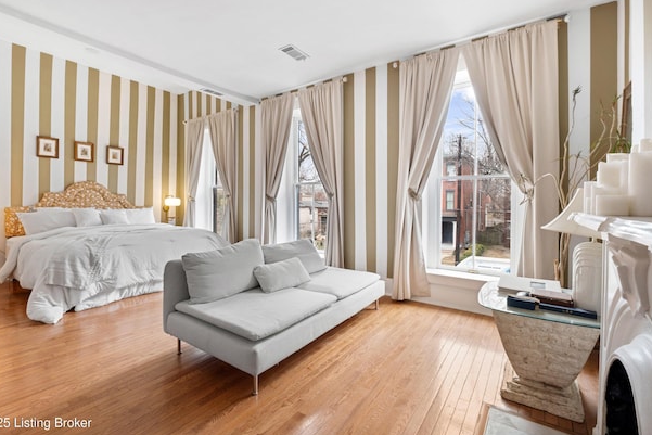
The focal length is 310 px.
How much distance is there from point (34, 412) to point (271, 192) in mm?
3729

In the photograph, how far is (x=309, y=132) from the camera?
4532 millimetres

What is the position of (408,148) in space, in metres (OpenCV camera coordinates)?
(0.96, -0.81, 3.65)

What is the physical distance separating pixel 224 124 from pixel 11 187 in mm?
3278

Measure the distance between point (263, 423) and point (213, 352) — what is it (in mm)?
593

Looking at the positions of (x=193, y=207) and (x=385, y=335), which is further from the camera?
(x=193, y=207)

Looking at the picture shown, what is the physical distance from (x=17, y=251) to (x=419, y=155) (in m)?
5.04

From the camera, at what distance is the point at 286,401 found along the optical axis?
6.10ft

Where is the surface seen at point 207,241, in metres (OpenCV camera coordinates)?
(-1.76, 0.35, 4.58)

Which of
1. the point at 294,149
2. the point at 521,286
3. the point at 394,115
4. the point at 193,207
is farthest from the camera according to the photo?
the point at 193,207

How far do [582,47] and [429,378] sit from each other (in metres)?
3.15

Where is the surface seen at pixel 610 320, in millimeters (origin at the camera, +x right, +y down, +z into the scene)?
(1156, 418, 1307)

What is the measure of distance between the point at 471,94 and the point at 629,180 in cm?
298

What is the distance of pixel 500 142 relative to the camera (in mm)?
3137

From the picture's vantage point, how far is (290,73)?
4230 mm

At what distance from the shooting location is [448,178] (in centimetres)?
373

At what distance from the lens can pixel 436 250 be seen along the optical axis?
3819 millimetres

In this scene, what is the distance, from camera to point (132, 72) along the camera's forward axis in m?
5.25

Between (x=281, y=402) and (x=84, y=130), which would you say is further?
(x=84, y=130)

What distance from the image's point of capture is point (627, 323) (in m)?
1.06

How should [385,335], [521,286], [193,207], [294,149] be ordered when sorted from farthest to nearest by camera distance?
1. [193,207]
2. [294,149]
3. [385,335]
4. [521,286]

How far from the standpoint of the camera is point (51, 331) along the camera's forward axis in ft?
8.96

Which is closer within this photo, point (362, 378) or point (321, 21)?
point (362, 378)
